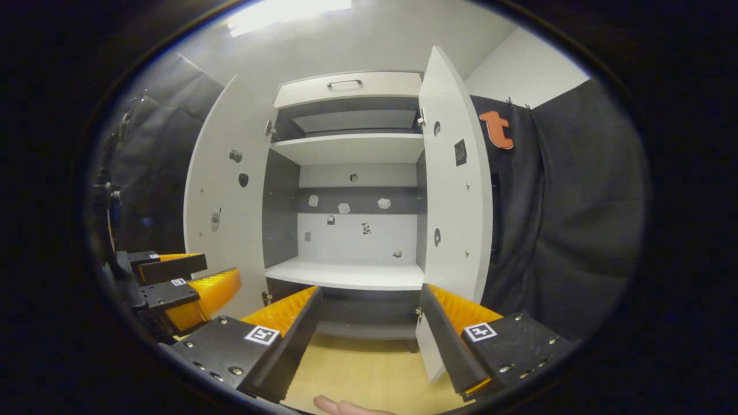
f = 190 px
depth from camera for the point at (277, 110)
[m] 0.45
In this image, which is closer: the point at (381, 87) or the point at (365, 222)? point at (381, 87)
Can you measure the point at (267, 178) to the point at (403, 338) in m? 0.67
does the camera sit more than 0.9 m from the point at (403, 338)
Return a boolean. False
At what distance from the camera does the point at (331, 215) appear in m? 0.72
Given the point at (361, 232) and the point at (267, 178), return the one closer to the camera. point at (267, 178)
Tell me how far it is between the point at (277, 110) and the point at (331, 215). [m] 0.49
